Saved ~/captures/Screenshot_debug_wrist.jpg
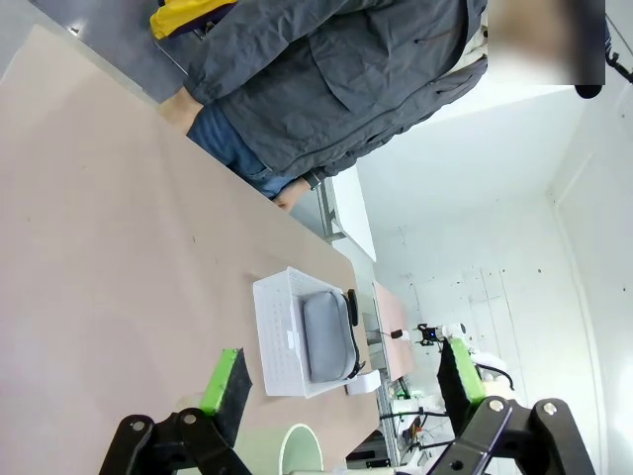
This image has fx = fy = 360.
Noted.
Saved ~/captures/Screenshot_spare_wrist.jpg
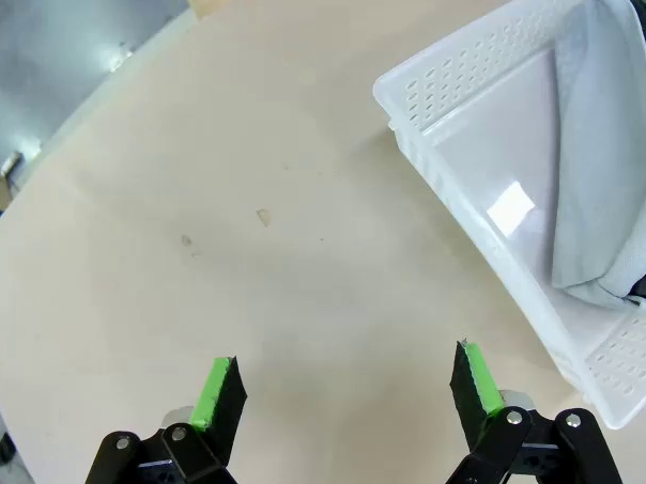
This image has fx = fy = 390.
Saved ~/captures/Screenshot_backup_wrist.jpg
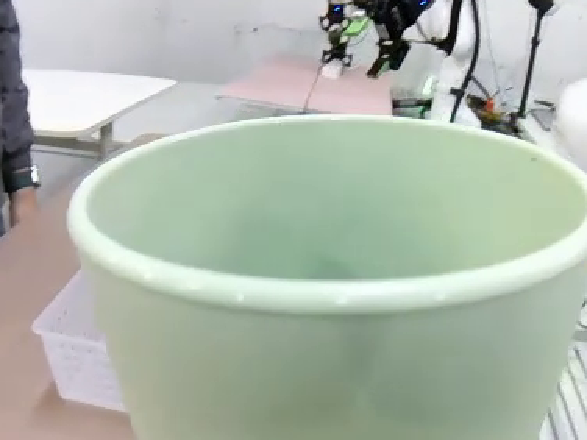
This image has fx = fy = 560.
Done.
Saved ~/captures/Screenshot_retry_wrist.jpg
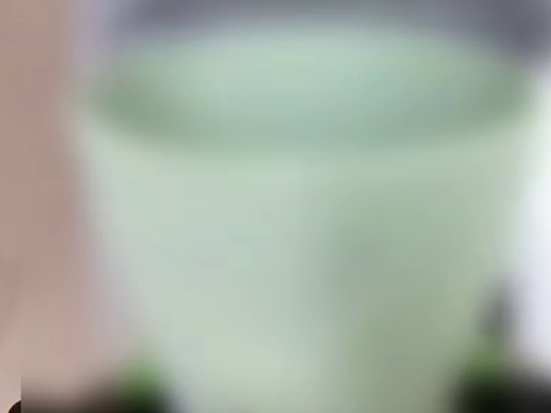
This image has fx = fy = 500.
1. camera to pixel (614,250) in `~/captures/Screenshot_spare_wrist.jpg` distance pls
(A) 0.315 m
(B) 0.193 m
(B)
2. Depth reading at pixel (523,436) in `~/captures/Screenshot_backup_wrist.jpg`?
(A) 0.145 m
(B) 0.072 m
(B)
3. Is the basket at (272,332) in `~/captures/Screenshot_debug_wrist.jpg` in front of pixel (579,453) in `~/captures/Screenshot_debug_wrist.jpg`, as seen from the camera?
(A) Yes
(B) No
(B)
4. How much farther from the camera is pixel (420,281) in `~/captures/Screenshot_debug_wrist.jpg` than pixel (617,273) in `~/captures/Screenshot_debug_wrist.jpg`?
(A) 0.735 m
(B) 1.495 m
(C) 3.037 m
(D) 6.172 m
(B)
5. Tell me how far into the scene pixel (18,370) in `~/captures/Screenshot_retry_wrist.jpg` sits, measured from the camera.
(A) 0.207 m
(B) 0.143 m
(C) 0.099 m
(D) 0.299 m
(D)
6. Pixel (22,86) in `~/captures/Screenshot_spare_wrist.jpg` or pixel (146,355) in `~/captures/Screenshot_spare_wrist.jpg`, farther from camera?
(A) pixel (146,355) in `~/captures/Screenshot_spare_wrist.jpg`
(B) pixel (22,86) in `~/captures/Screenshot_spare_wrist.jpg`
(B)
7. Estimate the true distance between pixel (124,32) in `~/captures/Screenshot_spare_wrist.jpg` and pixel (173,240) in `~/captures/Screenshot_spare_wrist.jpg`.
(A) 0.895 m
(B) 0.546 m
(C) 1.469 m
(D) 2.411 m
(C)
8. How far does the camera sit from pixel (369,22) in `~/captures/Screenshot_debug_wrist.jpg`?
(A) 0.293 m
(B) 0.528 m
(B)
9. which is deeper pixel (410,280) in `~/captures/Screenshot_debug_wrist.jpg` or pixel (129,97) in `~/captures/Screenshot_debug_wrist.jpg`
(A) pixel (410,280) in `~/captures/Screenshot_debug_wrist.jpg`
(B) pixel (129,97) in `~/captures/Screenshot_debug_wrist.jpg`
(A)
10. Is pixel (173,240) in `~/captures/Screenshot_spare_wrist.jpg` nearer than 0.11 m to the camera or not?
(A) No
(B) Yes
(A)
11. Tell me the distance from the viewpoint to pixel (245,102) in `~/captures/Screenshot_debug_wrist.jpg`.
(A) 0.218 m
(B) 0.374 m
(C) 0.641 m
(C)
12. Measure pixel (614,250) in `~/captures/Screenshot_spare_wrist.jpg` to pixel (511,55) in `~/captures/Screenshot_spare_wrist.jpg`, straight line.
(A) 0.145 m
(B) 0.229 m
(A)
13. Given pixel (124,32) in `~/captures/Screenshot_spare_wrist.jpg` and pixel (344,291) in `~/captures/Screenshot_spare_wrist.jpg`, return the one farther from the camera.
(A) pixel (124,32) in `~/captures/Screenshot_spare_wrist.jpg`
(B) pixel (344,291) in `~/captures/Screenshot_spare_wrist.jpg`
(A)
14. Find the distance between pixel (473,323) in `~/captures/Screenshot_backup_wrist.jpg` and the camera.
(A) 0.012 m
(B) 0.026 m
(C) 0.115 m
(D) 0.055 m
(D)
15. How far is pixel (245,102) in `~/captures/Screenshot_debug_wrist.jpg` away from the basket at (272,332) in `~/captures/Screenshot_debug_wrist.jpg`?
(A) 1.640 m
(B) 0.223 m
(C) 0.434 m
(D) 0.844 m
(C)
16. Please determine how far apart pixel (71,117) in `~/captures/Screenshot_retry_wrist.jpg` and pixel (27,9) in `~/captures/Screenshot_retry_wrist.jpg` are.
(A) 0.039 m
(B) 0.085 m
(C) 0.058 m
(B)
